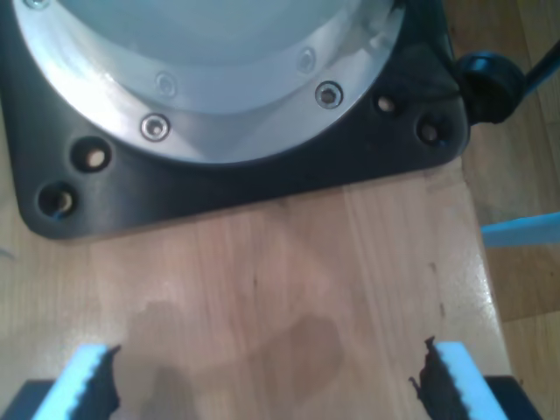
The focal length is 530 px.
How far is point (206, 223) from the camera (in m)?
0.173
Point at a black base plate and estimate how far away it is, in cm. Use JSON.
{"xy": [262, 174], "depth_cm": 15.8}
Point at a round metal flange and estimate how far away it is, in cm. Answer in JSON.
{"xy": [218, 71], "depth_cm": 10.2}
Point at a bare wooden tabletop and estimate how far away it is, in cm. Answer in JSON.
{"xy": [289, 280], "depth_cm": 17.3}
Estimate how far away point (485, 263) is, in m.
0.178
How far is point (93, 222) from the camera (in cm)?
16.7
